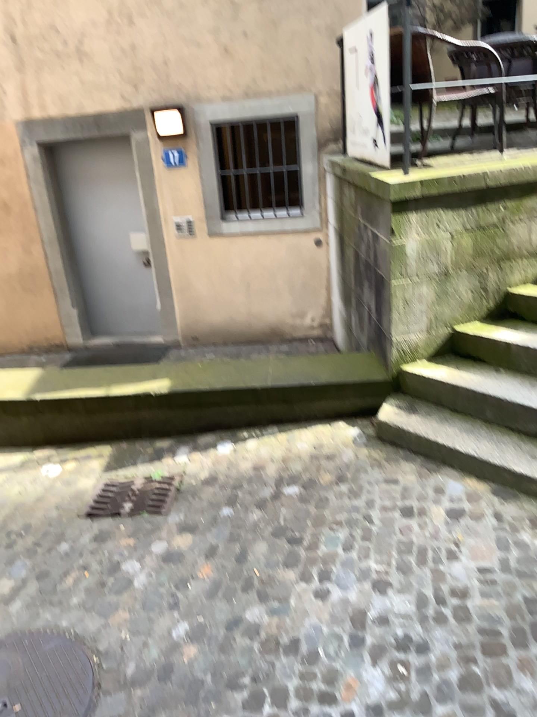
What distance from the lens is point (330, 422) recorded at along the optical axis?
3.77 m

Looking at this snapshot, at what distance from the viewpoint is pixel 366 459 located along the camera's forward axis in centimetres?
336

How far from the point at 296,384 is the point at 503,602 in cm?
186

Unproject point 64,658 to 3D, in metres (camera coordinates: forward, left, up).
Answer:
(2.35, 0.80, -1.21)

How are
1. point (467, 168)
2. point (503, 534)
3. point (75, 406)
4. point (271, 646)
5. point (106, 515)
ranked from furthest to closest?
point (75, 406) > point (467, 168) > point (106, 515) > point (503, 534) > point (271, 646)

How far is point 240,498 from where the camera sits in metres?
3.20

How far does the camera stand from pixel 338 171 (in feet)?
12.9

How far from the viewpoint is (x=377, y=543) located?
273 cm

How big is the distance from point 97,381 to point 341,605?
224cm

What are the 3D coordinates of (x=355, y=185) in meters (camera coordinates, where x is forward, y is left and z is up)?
(3.77, -0.55, 1.04)

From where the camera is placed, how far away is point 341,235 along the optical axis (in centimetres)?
409

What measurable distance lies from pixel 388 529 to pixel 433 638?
0.63m

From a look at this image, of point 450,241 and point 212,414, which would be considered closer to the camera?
point 450,241

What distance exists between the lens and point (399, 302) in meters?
3.62

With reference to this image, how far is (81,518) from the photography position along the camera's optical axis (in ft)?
10.5

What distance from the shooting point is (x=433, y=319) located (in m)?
3.72

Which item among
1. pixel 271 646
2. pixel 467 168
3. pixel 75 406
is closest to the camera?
pixel 271 646

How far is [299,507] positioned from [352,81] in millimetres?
2652

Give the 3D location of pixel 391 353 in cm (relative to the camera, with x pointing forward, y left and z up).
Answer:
(378, -78, -1)

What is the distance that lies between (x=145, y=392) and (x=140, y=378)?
0.37 ft

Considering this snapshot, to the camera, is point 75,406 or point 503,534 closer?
point 503,534

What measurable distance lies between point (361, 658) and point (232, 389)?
1.99 m
